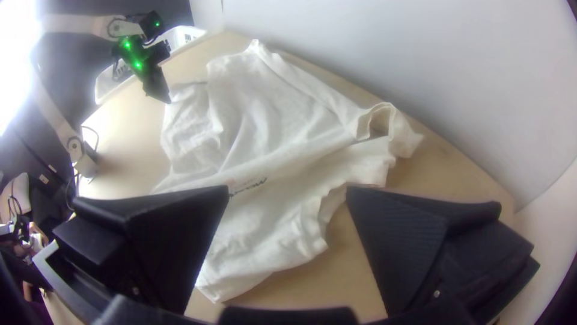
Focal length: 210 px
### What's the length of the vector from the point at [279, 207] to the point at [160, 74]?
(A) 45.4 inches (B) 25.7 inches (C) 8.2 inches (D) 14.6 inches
D

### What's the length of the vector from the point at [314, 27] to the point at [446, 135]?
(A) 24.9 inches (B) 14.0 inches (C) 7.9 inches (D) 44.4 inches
A

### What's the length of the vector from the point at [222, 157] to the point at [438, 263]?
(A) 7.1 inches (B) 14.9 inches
B

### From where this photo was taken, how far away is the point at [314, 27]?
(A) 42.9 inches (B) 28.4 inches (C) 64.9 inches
B

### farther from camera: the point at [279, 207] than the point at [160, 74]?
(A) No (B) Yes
A

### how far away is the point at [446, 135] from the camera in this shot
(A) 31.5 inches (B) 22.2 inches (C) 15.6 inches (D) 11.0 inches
B

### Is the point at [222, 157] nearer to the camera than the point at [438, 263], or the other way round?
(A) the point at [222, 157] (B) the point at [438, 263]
B

